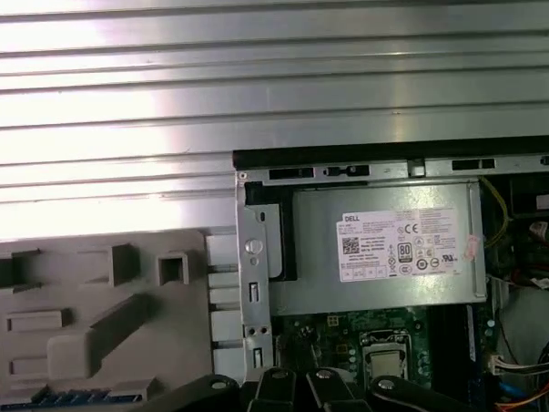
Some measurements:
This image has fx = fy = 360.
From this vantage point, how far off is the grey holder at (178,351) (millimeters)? ~366 millimeters
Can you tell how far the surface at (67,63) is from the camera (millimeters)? ~381 millimeters
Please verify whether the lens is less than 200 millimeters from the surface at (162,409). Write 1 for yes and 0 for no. 1
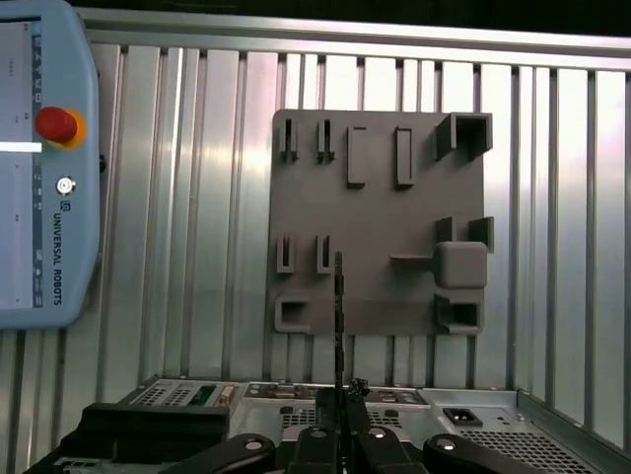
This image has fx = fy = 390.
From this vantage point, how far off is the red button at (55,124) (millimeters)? ~319 millimeters
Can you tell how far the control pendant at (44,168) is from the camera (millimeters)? ~338 millimeters
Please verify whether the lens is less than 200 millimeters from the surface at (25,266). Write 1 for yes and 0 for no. 0
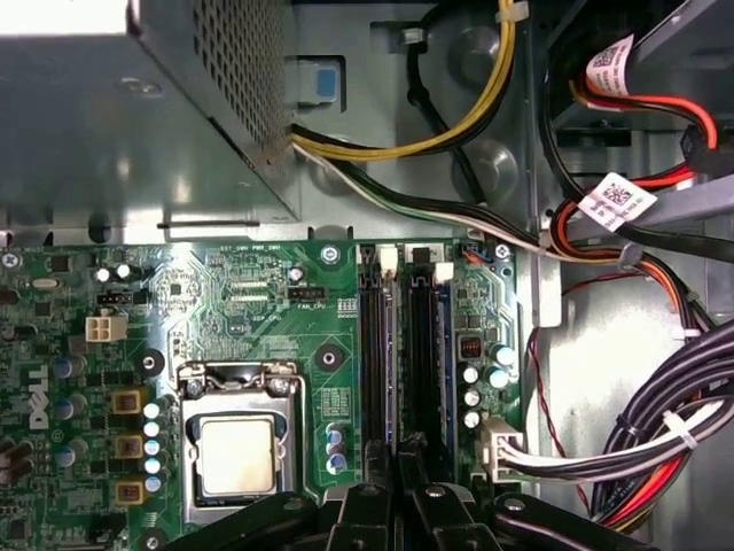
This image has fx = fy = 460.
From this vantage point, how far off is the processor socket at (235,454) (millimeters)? ~184 millimeters
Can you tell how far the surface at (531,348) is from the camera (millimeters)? ~201 millimeters
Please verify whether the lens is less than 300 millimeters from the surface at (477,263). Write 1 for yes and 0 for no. 1
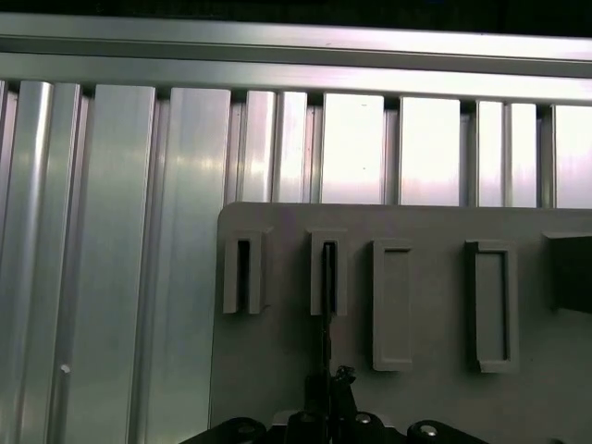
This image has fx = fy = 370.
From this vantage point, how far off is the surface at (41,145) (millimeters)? ~186 millimeters
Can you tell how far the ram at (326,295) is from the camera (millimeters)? ~149 millimeters
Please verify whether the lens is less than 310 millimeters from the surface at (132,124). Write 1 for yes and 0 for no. 1
